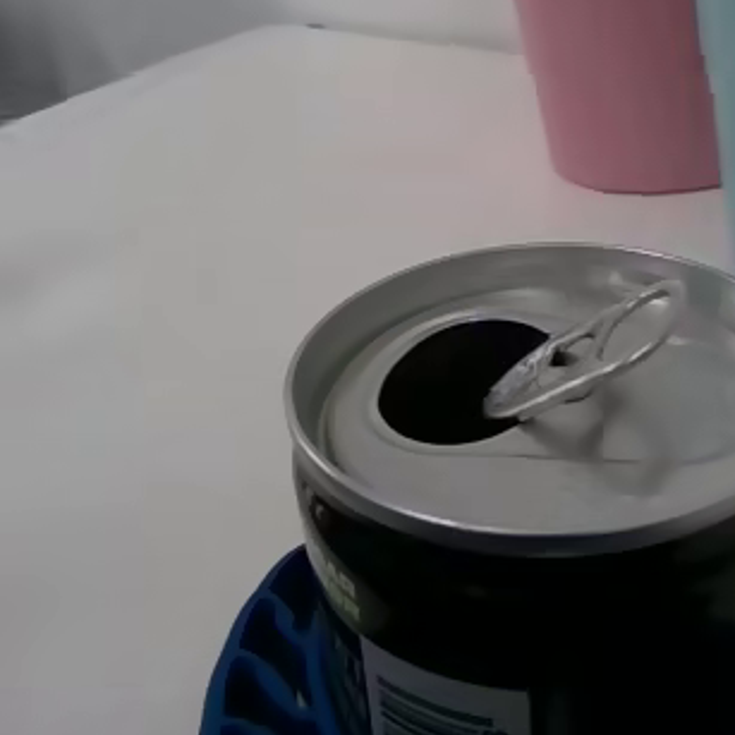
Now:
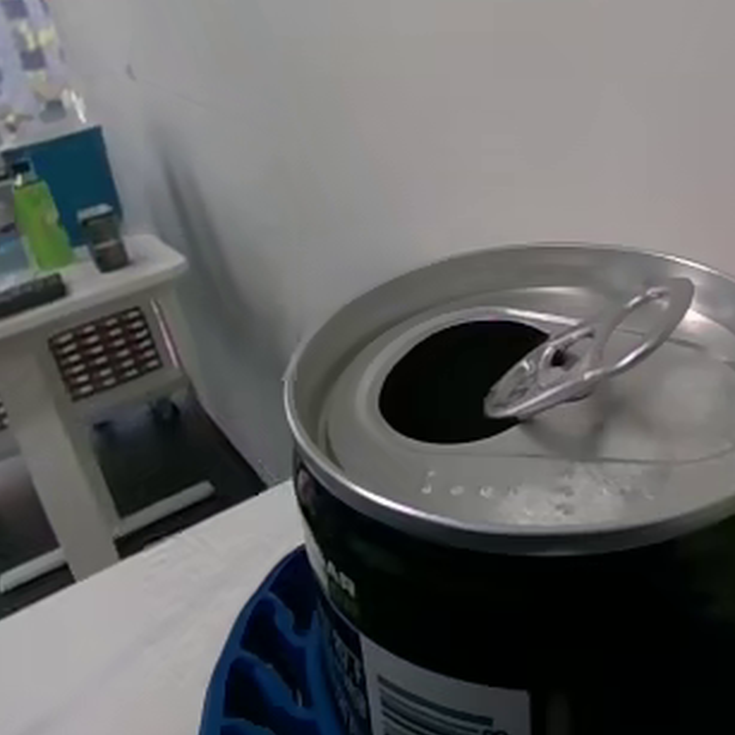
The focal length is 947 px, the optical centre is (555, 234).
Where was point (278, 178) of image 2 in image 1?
out of view
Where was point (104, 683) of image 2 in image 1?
out of view
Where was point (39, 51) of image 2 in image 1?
out of view
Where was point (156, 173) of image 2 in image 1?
out of view
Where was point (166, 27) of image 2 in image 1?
out of view
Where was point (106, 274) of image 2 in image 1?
out of view
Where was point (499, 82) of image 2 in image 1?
out of view
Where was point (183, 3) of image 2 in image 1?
out of view
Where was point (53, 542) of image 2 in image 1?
out of view
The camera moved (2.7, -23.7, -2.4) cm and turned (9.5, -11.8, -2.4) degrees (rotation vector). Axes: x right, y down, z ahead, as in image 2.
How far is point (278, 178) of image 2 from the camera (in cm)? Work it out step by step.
Same point in image 1: out of view, so can't triangulate
Depth by eye ≈ 131.7 cm
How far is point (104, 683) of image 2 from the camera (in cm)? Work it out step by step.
Same point in image 1: out of view, so can't triangulate
Depth by eye ≈ 71.3 cm
